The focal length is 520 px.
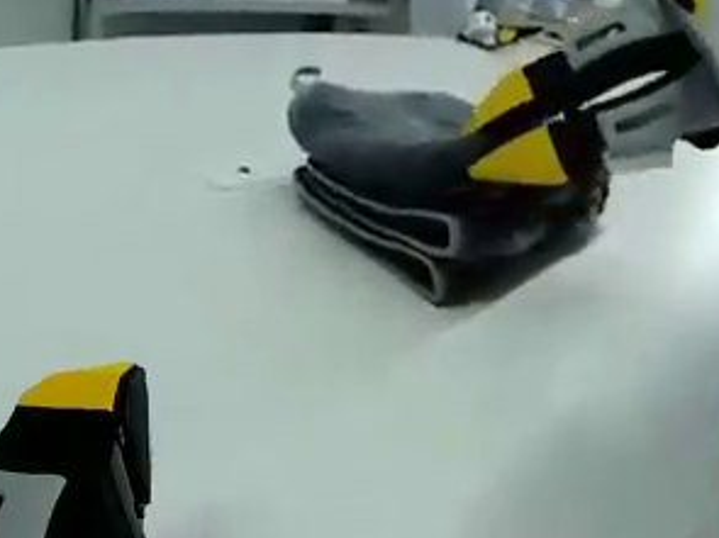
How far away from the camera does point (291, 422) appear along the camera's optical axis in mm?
197

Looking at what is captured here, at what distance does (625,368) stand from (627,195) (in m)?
0.259

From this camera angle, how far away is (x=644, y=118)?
0.642 ft

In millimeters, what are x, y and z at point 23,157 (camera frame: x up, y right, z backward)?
(71, -279, -353)

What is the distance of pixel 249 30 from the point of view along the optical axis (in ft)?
8.393

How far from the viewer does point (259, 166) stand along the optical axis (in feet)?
1.309

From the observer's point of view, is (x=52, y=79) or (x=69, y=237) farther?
(x=52, y=79)

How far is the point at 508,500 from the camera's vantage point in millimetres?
171

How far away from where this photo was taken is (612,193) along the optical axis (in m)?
0.433

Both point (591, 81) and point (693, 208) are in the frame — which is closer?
point (591, 81)

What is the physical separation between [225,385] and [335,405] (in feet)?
0.149

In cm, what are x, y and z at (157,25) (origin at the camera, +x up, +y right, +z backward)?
(111.9, -103.9, -220.4)

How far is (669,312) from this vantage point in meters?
0.276

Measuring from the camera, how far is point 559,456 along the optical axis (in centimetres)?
18.8

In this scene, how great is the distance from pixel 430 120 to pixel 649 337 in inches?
8.02

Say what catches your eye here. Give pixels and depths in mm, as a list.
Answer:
- white table (18, 198): 301 mm
- dark grey folded towel (425, 203): 270 mm

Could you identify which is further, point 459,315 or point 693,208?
point 693,208

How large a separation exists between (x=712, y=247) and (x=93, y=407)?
427 millimetres
